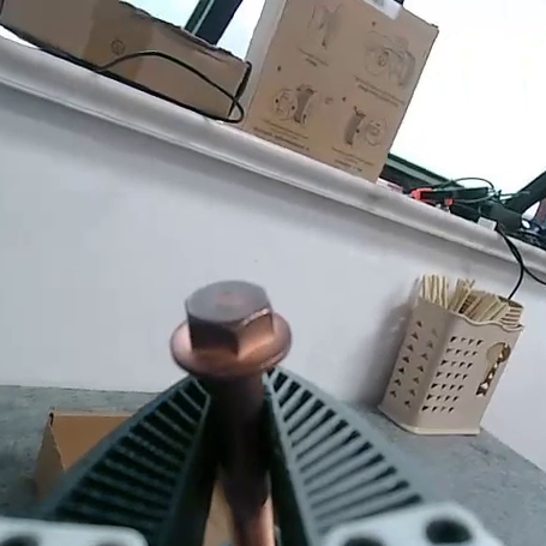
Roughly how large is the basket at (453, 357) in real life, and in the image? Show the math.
True span ≈ 15.7 cm
Opposite edges: (427, 433), (468, 318)
Span in pixels = √((468 − 427)² + (433 − 318)²) = 122 px
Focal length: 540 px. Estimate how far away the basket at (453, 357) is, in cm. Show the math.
Distance = focal length × true span ÷ span in pixels = 540 × 15.7 ÷ 122 = 69.5 cm
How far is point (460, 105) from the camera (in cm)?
167.8
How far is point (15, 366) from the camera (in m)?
0.470
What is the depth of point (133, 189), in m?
0.465
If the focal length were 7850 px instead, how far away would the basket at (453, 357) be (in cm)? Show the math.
Distance = focal length × true span ÷ span in pixels = 7850 × 15.7 ÷ 122 = 1010.2 cm
